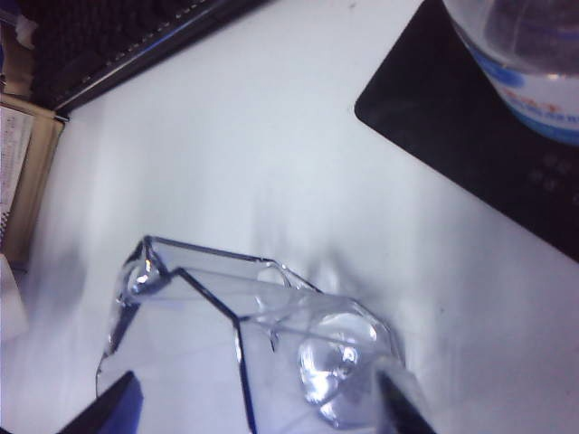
In camera coordinates, the dark mat at (469, 154) has a depth of 7.0 inches.
Of the spot at pixel (403, 409) and the spot at pixel (447, 275), the one nearer the lens is the spot at pixel (403, 409).
In the real scene, the spot at pixel (403, 409) and the dark mat at (469, 154) are separated by 5.0 inches, point to point.
The distance from the camera to the spot at pixel (459, 175) is 7.1 inches.
The distance separating the spot at pixel (447, 275) and the spot at pixel (392, 269) is roughly 1.0 inches.
The spot at pixel (392, 269) is at a depth of 7.6 inches.
